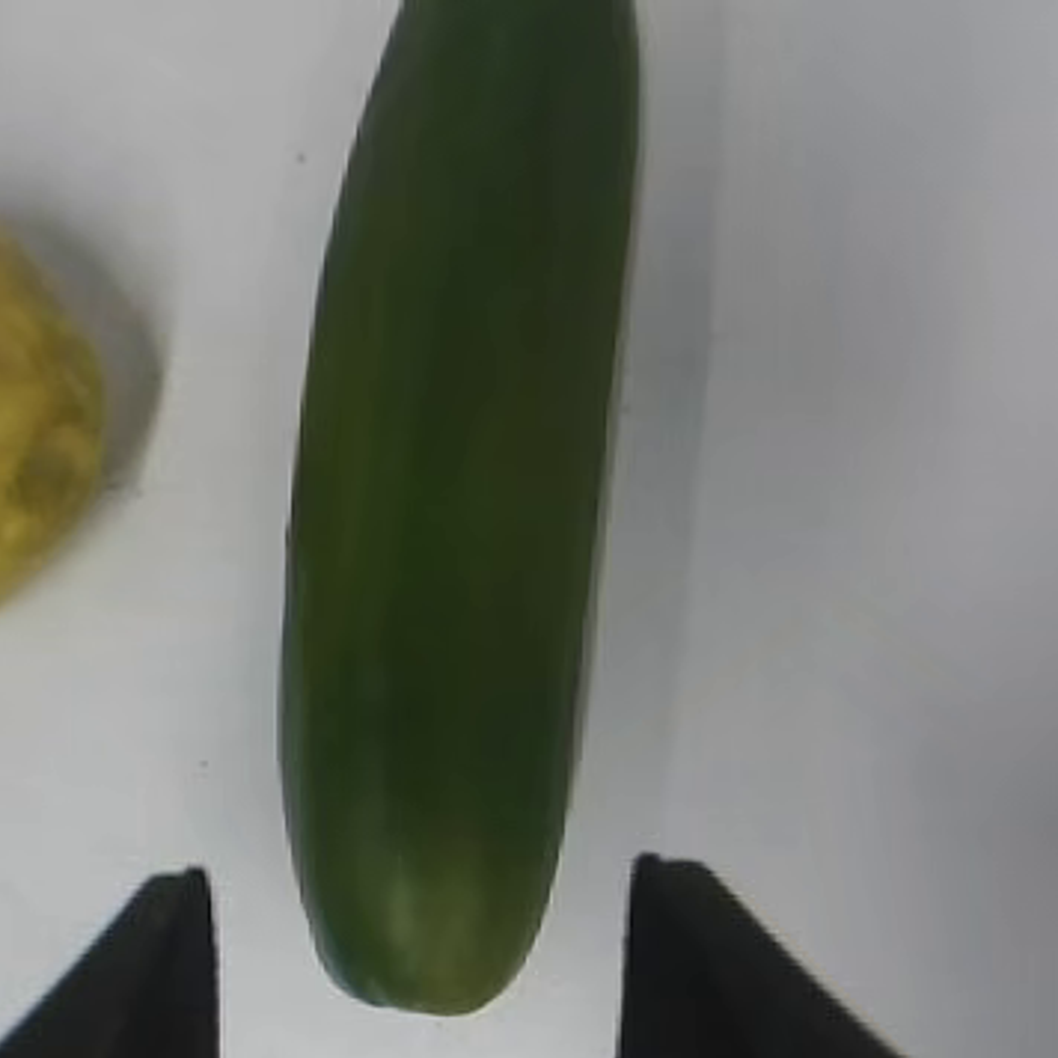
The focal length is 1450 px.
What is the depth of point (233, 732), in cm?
24.7
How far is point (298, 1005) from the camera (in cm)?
24.2
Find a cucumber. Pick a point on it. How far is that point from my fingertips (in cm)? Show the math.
Where the fingertips would meet: at (414, 965), depth ≈ 12.1 cm
Cucumber: at (450, 491), depth ≈ 20.7 cm
Ahead = object depth − fingertip depth = 20.7 − 12.1 = 8.6 cm
Right of the fingertips ≈ 0.4 cm
Down from the fingertips ≈ -4.9 cm
Straight-line distance = √(ahead² + right² + down²) = √(8.6² + 0.4² + (-4.9)²) = 9.9 cm
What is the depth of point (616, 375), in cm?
23.4
